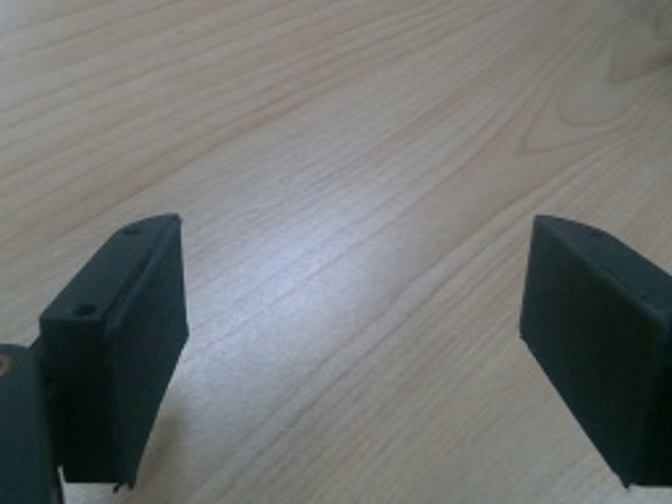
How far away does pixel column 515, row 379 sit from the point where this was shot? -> 14.2 centimetres.
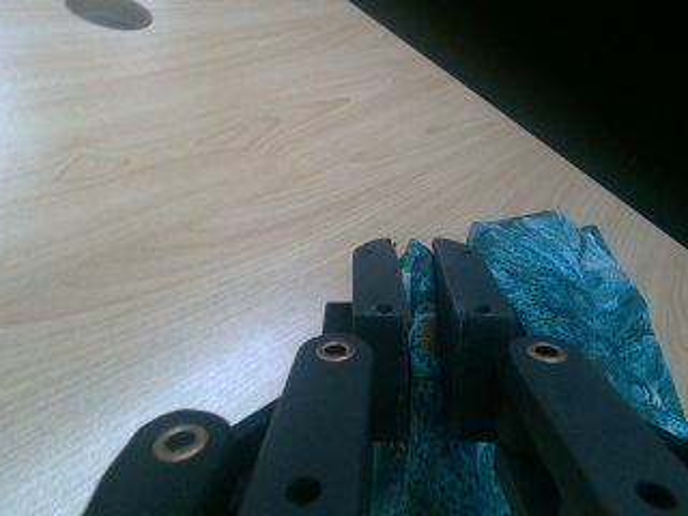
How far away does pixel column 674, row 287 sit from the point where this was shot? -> 32.3 centimetres.
